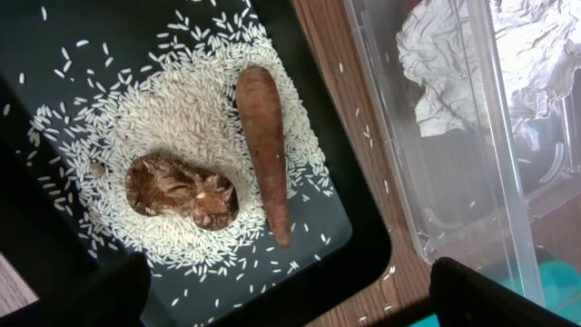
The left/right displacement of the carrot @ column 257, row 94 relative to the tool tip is 2 cm to the left.
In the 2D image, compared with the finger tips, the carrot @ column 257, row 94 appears higher.
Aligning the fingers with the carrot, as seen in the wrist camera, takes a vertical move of 3 cm up.
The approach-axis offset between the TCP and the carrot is 10 cm.
